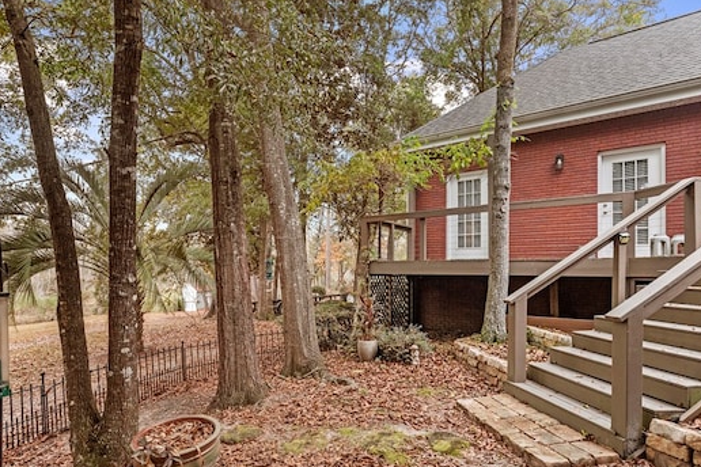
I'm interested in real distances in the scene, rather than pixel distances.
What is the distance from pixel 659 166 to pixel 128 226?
322 inches

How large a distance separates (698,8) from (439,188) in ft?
21.9

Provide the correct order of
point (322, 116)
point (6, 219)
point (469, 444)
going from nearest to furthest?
point (469, 444) → point (6, 219) → point (322, 116)

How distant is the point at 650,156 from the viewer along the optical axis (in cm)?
760

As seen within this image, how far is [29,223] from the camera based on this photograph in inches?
270

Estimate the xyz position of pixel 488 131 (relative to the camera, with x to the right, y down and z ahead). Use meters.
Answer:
(2.65, -1.96, 8.48)

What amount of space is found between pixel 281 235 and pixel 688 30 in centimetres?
916

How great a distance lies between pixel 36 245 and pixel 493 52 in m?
16.4

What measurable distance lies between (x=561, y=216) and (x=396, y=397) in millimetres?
5260

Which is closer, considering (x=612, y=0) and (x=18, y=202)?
(x=18, y=202)

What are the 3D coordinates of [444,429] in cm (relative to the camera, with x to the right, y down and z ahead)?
(89, 186, 398)

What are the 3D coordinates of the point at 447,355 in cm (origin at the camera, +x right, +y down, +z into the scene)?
(158, 200, 695)

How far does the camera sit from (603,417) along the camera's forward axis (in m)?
3.56

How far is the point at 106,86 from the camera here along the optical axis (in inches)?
230

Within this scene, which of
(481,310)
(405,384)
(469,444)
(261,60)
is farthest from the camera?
(481,310)

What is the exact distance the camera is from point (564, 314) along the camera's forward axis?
7.95 metres

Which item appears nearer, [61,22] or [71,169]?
[61,22]

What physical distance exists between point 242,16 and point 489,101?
6933mm

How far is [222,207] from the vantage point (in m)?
4.97

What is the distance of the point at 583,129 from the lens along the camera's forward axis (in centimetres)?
815

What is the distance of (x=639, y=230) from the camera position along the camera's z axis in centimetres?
756

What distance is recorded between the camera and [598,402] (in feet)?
12.3
